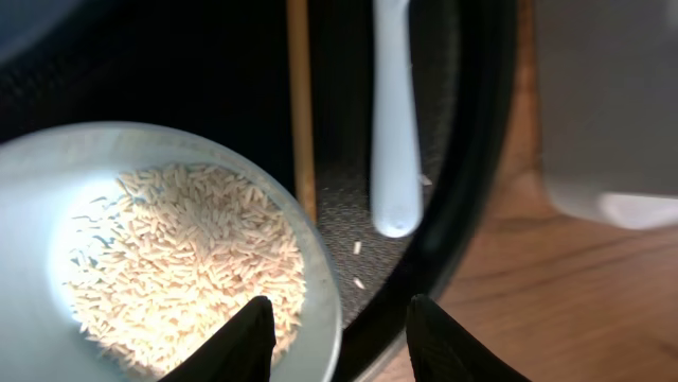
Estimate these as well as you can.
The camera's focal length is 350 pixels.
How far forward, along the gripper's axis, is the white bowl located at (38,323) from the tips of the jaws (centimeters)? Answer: 2.0 centimeters
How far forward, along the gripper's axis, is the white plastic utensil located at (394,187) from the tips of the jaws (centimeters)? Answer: 5.8 centimeters
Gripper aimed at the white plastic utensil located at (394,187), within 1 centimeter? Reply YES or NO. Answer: NO
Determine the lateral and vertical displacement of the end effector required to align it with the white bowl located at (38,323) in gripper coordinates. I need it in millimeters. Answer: 110 millimeters to the left; 25 millimeters down
